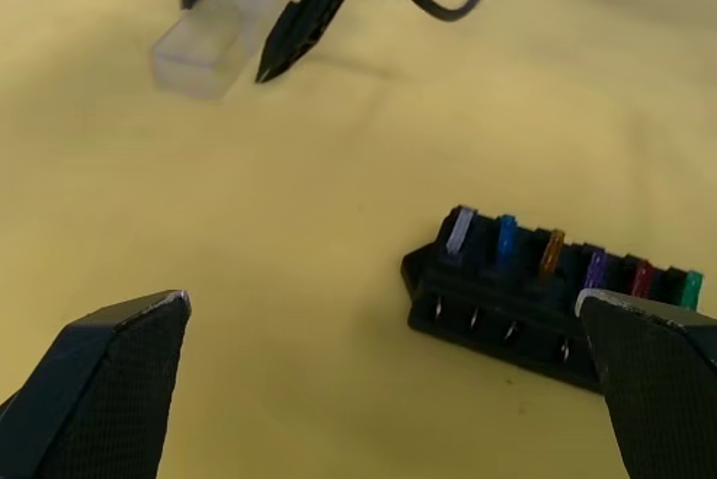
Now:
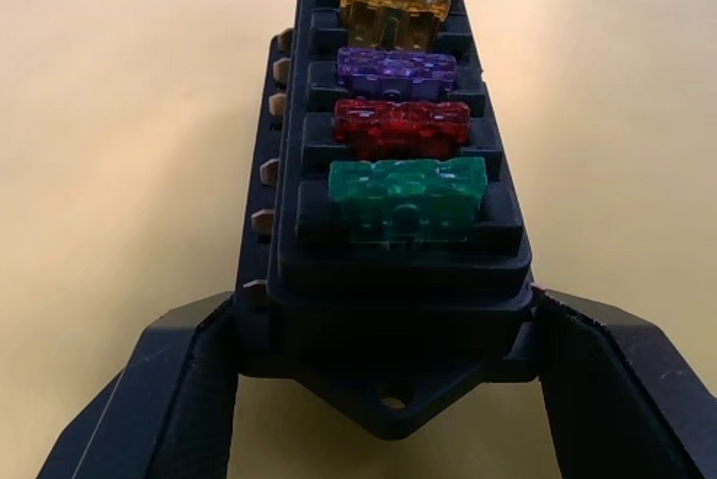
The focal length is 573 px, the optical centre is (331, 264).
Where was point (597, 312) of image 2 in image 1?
on the gripper
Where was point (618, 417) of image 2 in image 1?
on the gripper
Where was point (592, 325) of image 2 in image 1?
on the gripper
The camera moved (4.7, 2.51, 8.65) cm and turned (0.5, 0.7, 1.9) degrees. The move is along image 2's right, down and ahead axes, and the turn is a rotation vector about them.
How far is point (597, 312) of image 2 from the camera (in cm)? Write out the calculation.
Match in image 1: it moves with the camera, so can't triangulate
Depth by eye: about 8.1 cm
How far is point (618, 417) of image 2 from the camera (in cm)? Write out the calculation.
Match in image 1: it moves with the camera, so can't triangulate
Depth by eye: about 6.7 cm
